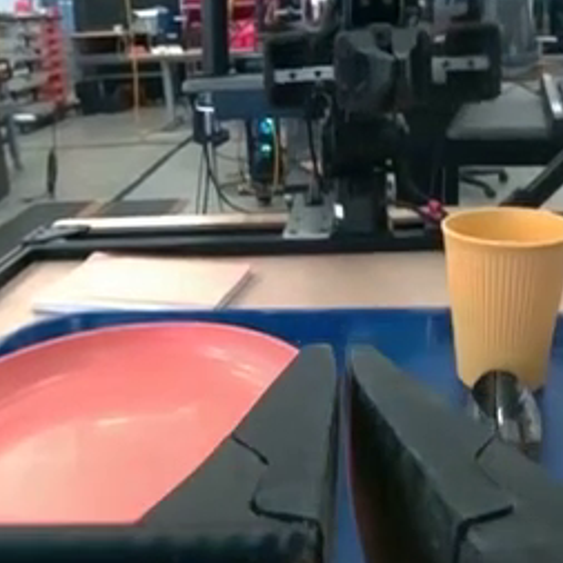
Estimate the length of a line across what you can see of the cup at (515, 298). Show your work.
Real size ≈ 7.1 cm
Edge pixels: (450, 298), (561, 298)
Apparent size = 561 − 450 = 111 px
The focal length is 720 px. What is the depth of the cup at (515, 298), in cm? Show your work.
Distance from the camera = focal length × real size ÷ apparent size = 720 × 7.1 ÷ 111 = 46.1 cm
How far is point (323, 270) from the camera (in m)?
0.71
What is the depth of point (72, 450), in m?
0.42
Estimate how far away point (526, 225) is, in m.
0.51
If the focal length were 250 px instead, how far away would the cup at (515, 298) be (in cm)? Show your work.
Distance from the camera = focal length × real size ÷ apparent size = 250 × 7.1 ÷ 111 = 16.0 cm
